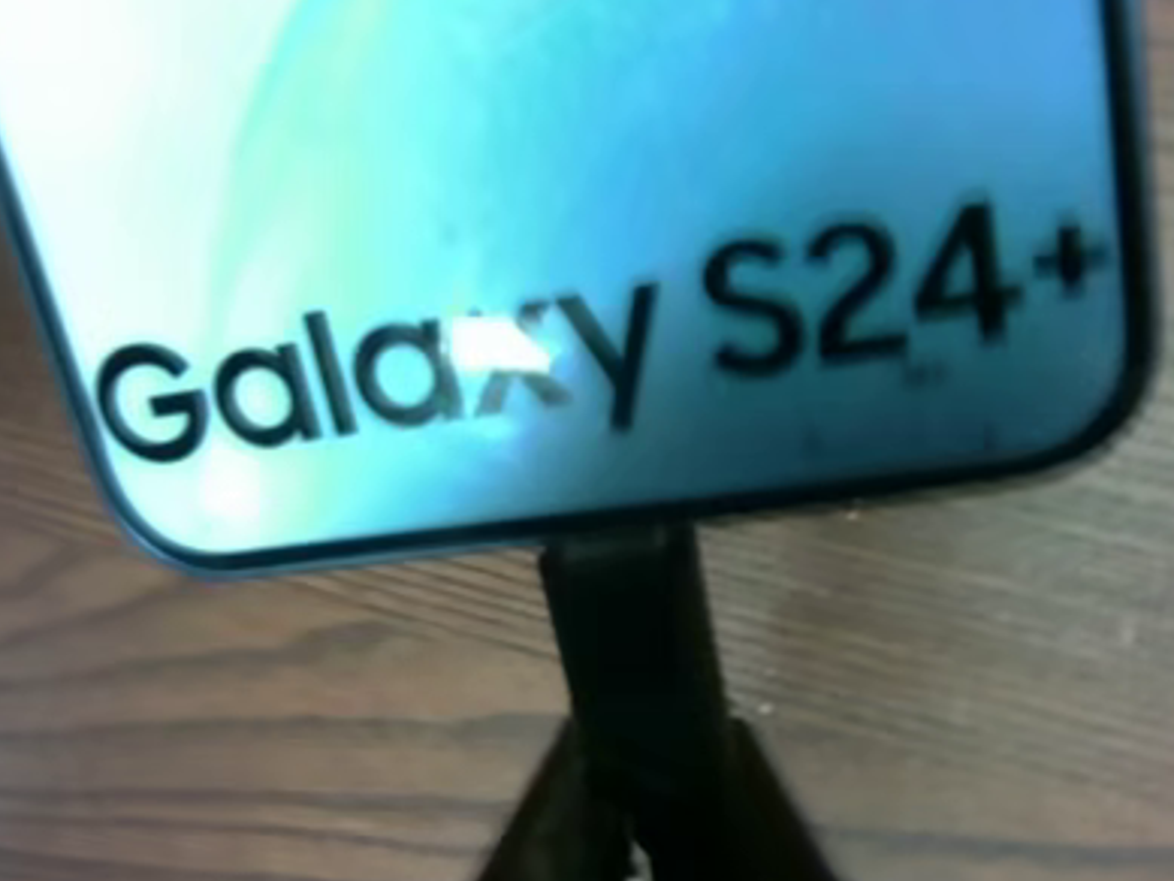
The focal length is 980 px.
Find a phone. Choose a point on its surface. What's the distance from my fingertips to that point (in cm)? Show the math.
Where the fingertips would meet: pixel (683, 769), depth ≈ 9.5 cm
Phone: pixel (577, 191), depth ≈ 5.9 cm
Ahead = object depth − fingertip depth = 5.9 − 9.5 = -3.6 cm
Right of the fingertips ≈ -0.6 cm
Down from the fingertips ≈ -4.8 cm
Distance = √(ahead² + right² + down²) = √((-3.6)² + (-0.6)² + (-4.8)²) = 6.0 cm
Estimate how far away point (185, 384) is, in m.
0.066
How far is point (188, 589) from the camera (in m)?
0.220
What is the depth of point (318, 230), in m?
0.062
